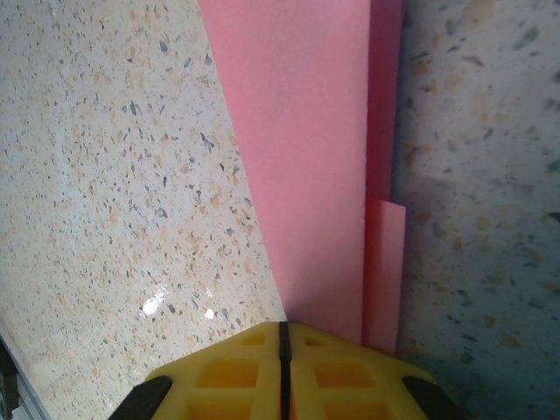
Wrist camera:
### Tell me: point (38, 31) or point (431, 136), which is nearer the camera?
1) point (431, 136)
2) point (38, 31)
1)

